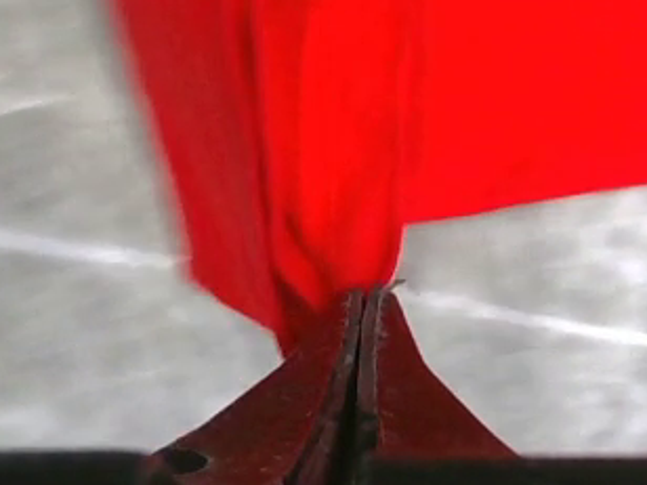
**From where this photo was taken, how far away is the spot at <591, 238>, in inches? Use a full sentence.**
Seen from the camera, the spot at <591, 238> lies at a depth of 10.1 inches.

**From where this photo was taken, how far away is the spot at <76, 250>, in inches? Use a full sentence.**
Seen from the camera, the spot at <76, 250> lies at a depth of 8.8 inches.

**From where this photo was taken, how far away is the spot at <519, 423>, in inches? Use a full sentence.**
Seen from the camera, the spot at <519, 423> lies at a depth of 10.7 inches.

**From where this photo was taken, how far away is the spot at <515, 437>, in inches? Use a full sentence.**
Seen from the camera, the spot at <515, 437> lies at a depth of 10.7 inches.

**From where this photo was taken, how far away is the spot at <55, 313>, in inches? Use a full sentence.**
Seen from the camera, the spot at <55, 313> lies at a depth of 9.0 inches.

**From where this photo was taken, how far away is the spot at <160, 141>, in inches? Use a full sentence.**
Seen from the camera, the spot at <160, 141> lies at a depth of 8.6 inches.

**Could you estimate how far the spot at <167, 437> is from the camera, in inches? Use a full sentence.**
The camera depth at the spot at <167, 437> is 9.7 inches.

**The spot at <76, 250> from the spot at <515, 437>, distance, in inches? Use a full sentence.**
Measured in 3D, the distance from the spot at <76, 250> to the spot at <515, 437> is 5.9 inches.

